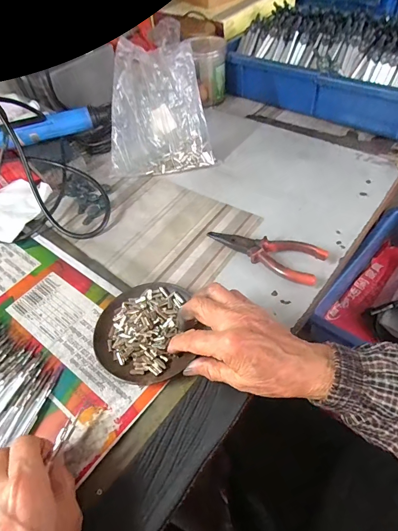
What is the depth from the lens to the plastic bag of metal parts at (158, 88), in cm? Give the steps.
Edges: (163, 19), (195, 169)
Actual span across the line of sight ≈ 23.4 cm
Span in pixels = √((195 - 163)² + (169 - 19)²) = 153 px
Focal length ≈ 330 px
Distance = focal length × actual span / span in pixels = 330 × 23.4 / 153 = 50.5 cm
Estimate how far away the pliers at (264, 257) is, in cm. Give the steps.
Edges: (207, 234), (329, 255)
Actual span across the line of sight ≈ 15.2 cm
Span in pixels = √((329 - 207)² + (255 - 234)²) = 124 px
Distance = focal length × actual span / span in pixels = 330 × 15.2 / 124 = 40.5 cm
